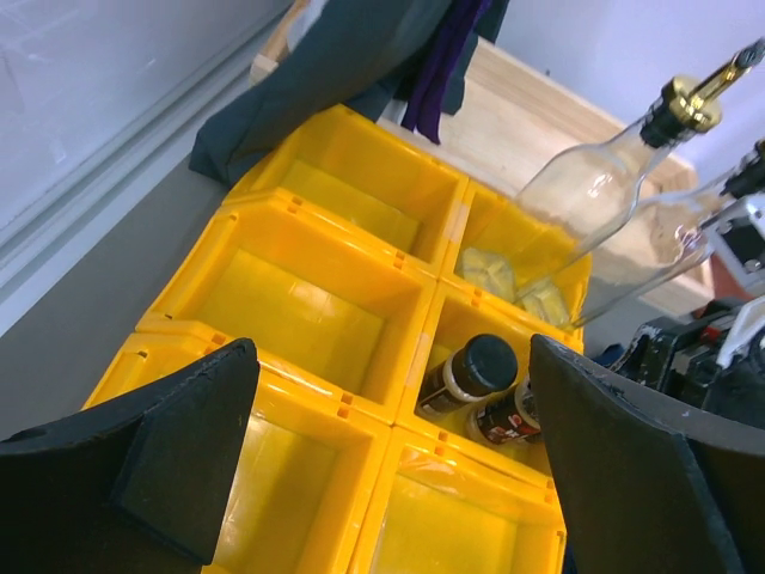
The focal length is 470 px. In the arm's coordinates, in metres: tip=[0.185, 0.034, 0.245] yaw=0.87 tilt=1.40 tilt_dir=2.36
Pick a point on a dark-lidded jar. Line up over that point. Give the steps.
Dark-lidded jar: at (482, 370)
Spot straight below the gripper: (267, 458)
Error right in the image ≈ 0.116 m
Error up in the image ≈ 0.048 m
Image right, in the arm's axes = (cos(yaw), sin(yaw)) = (cos(0.87), sin(0.87)) = (0.645, 0.764)
Image up, in the arm's axes = (-sin(yaw), cos(yaw)) = (-0.764, 0.645)
Move = error right · image right + error up · image up = 0.116 · (0.645, 0.764) + 0.048 · (-0.764, 0.645) = (0.038, 0.120) m
Target = tip + move = (0.185, 0.034) + (0.038, 0.120) = (0.223, 0.154) m
Length of the move = √(0.038² + 0.120²) = 0.126 m
Lined up before the move (within 0.02 m)? 0.126 ≥ 0.02, so no
